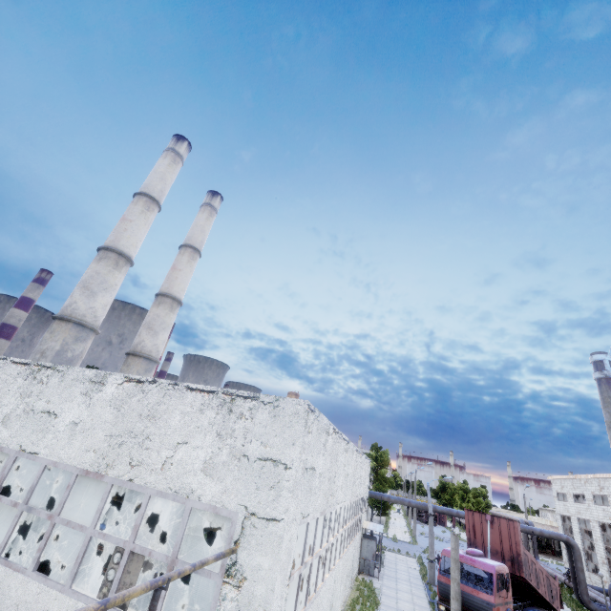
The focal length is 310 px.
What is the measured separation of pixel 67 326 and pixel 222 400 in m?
18.4

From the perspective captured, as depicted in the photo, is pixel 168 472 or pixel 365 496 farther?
pixel 365 496

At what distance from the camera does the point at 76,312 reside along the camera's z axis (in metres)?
21.4

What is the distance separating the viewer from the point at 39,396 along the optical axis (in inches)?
413

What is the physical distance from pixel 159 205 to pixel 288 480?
27456 millimetres

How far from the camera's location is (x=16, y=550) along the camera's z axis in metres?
13.7

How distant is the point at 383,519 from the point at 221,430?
49340 mm

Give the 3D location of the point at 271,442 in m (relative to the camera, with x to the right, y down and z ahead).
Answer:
(-0.87, 3.53, 7.88)

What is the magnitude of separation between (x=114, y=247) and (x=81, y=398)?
1773 centimetres

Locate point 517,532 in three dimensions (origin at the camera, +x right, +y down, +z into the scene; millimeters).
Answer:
(12505, 13348, 17984)

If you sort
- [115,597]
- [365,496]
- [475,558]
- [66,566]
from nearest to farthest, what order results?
[115,597] < [66,566] < [475,558] < [365,496]

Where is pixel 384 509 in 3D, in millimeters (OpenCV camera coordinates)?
(8306, 21496, 32219)

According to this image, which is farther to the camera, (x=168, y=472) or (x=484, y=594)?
(x=484, y=594)

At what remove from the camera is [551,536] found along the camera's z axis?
25094 millimetres

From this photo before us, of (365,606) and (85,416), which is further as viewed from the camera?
(365,606)

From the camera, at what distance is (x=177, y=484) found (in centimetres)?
795

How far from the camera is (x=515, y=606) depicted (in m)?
17.3

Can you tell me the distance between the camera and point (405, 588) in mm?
22016

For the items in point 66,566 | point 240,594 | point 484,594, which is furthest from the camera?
point 484,594

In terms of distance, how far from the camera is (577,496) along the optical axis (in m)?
38.1

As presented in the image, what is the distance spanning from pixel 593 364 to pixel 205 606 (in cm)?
938

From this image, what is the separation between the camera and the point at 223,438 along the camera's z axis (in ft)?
27.0

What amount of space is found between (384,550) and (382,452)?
9.61 metres
